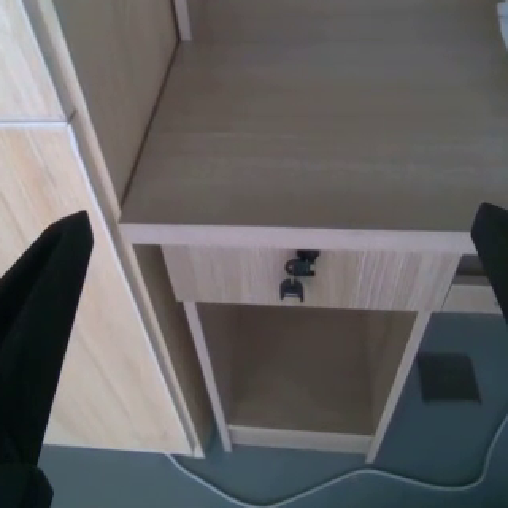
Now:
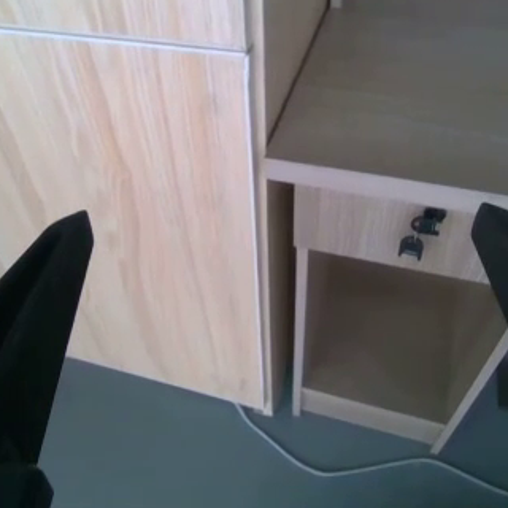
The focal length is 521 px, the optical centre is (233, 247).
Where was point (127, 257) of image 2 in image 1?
hidden
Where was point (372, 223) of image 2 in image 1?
[248, 270]
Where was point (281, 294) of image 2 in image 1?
[182, 343]
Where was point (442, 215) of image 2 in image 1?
[314, 255]
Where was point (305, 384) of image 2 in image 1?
[230, 423]
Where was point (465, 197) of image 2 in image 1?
[332, 236]
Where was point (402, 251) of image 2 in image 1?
[283, 294]
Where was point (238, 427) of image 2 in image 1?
[171, 476]
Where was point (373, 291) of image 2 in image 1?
[286, 309]
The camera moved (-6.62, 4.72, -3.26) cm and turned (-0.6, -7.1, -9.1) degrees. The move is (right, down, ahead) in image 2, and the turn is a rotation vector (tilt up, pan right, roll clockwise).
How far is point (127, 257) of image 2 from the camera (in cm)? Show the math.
Same point in image 1: hidden, so can't triangulate
Depth ~ 66.5 cm
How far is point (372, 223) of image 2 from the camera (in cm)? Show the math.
Same point in image 1: (248, 270)
Lens distortion: small
With the camera's turn undone = (248, 270) rotated by (0.6, 7.1, 9.1) degrees = (309, 272)
Parallax in x = 309 - 372 = -63 px
Pixels from centre = 309 - 233 = 76 px
Depth = (focal length * move right - pixels from centre * move ahead) / parallax = (521 * (-6.62) - 76 * (-3.26)) / (-63) = (-3449.02 - (-247.76)) / (-63) = -3201.26 / (-63) = 50.8 cm
